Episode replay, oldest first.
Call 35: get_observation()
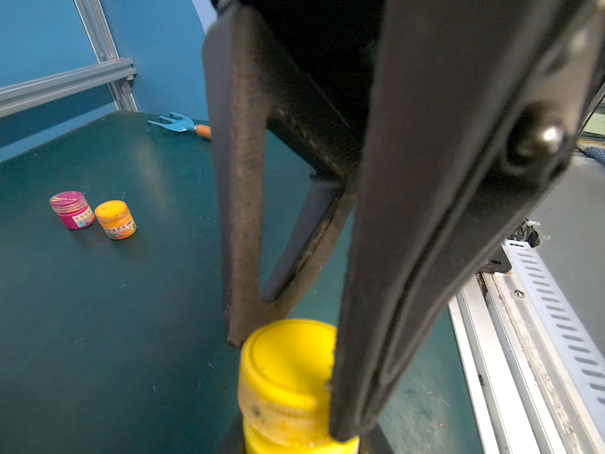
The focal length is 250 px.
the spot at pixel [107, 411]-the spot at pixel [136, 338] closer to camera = spot at pixel [107, 411]
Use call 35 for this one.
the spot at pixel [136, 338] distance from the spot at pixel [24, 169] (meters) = 0.392
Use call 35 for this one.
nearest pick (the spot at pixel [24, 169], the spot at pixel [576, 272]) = spot at pixel [576, 272]
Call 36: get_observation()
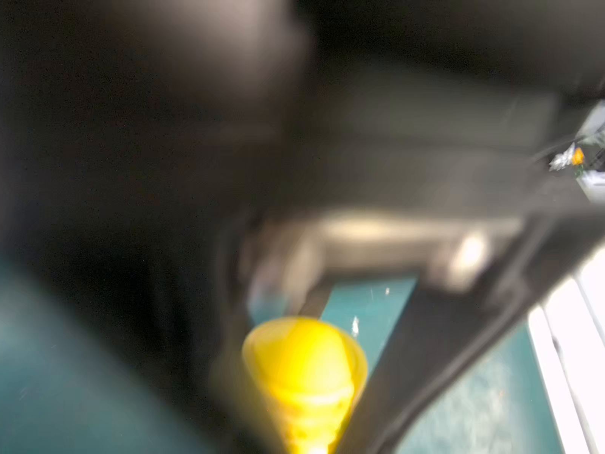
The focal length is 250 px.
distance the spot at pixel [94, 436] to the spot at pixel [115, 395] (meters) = 0.025
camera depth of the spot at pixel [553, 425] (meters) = 0.146
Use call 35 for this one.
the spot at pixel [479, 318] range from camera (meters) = 0.254
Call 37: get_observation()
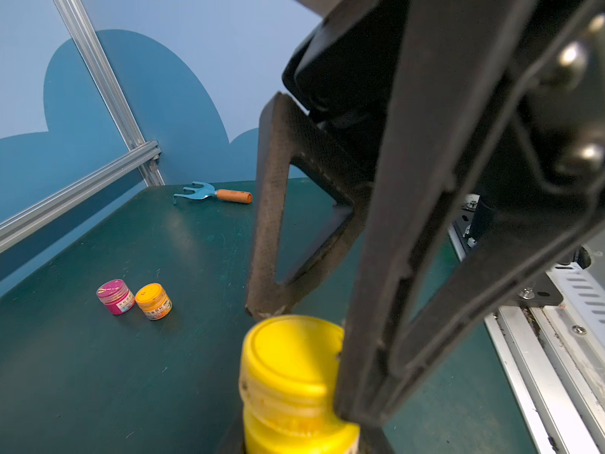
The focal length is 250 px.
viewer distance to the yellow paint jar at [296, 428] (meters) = 0.060
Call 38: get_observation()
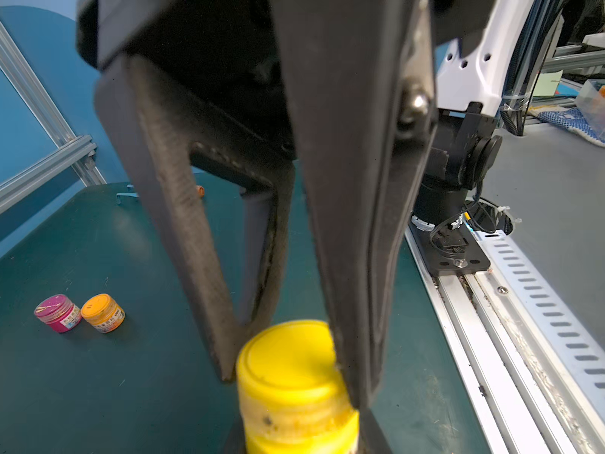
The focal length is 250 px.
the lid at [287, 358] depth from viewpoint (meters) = 0.068
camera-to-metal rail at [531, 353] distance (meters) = 0.236
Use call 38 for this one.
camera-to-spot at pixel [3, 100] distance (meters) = 0.486
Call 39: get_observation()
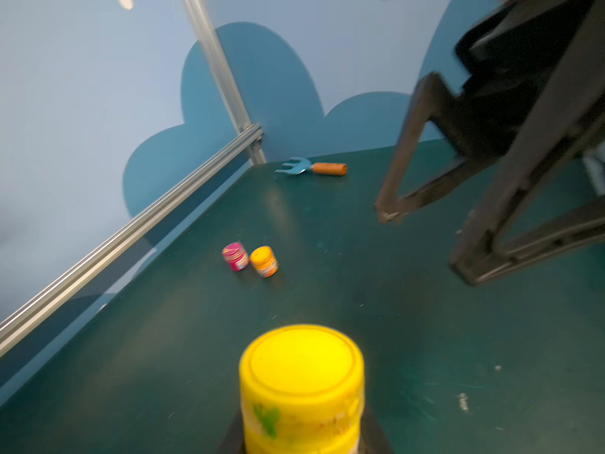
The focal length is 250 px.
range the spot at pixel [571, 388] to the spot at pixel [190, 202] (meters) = 0.644
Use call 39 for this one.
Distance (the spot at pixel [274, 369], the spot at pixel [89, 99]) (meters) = 0.582
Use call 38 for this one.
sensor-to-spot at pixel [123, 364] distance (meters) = 0.263
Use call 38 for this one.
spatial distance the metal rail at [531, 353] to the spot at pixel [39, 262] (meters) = 0.683
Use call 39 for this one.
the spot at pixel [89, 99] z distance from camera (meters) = 0.454
